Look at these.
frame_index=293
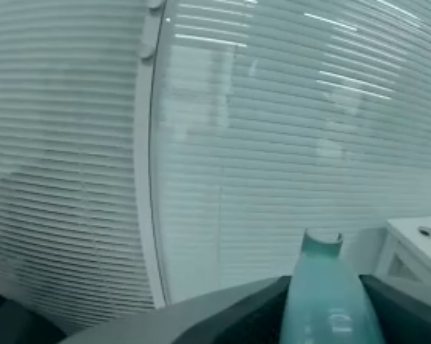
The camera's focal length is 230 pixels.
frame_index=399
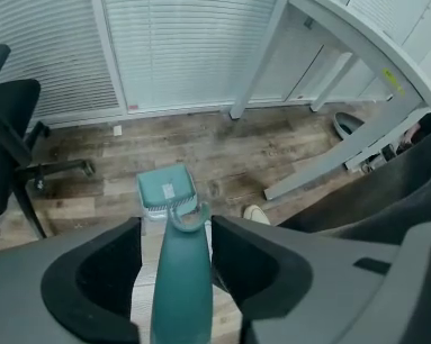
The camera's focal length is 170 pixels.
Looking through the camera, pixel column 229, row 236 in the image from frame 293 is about 0.59 metres away.
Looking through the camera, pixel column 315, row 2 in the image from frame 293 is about 0.39 metres away.
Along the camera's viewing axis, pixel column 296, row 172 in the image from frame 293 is 0.52 metres out.
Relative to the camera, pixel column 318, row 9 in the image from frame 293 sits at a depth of 0.39 metres.
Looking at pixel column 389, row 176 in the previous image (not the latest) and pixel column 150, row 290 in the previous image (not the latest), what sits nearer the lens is pixel column 389, row 176 in the previous image (not the latest).
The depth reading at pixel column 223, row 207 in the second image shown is 0.84 metres.
